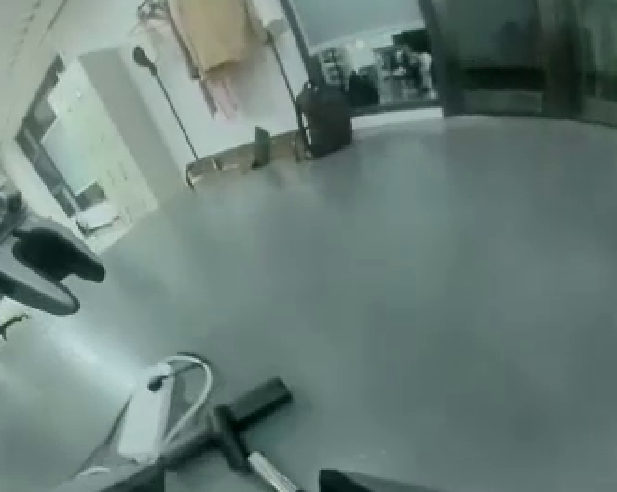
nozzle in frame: Yes.
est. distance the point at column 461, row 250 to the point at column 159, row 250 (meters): 1.271
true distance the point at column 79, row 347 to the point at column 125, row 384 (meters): 0.403
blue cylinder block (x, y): Can't see any blue cylinder block.
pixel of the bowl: Not in view.
